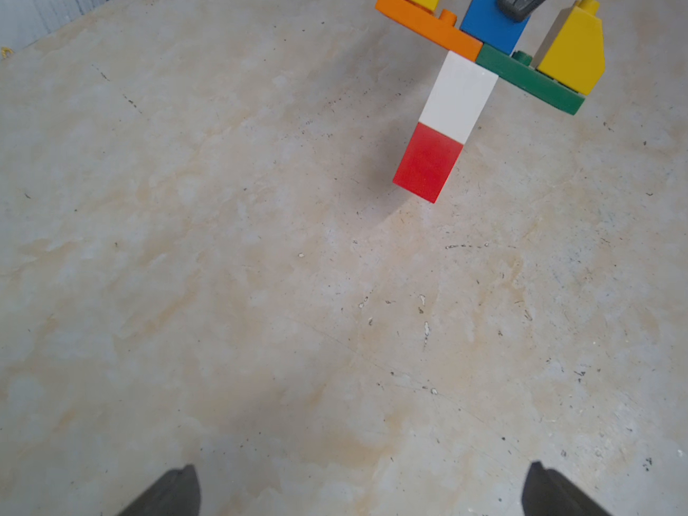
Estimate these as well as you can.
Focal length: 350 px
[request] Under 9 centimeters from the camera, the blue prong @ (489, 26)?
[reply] No.
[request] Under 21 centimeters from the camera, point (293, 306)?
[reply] No.
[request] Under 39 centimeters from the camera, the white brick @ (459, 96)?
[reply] Yes.
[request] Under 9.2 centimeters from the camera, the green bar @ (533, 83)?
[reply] No.
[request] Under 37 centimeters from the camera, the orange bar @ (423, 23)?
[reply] Yes.
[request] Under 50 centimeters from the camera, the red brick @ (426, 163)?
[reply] Yes.
